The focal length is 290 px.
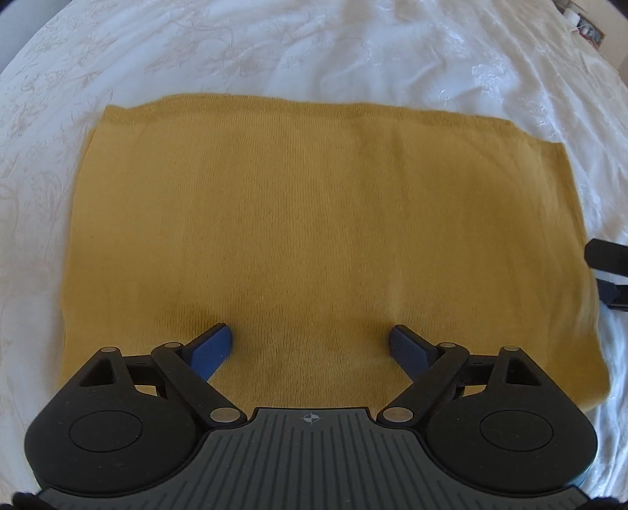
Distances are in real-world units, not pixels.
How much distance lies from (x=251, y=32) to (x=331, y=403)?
1.087ft

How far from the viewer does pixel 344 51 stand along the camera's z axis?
0.22 m

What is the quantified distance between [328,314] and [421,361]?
0.06 m

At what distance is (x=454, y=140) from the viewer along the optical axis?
7.10 inches

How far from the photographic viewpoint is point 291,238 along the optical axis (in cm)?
15.7

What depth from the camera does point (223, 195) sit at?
6.50 inches

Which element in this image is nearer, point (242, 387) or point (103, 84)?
point (242, 387)

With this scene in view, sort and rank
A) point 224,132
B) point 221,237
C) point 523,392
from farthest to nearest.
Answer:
point 224,132
point 221,237
point 523,392

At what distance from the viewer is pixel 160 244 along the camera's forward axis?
0.514 ft

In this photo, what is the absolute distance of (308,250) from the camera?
156mm

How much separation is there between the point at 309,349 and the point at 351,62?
0.775ft

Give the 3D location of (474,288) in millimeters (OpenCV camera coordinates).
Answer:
(96, 15, 151)

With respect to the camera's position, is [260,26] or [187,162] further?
[260,26]

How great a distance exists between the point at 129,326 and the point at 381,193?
0.550 feet

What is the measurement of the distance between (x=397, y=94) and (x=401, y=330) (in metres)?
0.19

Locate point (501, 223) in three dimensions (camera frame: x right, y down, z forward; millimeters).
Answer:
(126, -25, 161)

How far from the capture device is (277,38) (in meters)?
0.23

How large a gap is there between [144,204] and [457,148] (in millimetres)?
215

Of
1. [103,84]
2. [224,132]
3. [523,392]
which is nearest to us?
[523,392]

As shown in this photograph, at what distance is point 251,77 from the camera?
0.20m

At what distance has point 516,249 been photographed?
0.16 meters

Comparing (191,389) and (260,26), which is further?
(260,26)

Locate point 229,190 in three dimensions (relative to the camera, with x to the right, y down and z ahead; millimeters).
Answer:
(-48, -43, 166)
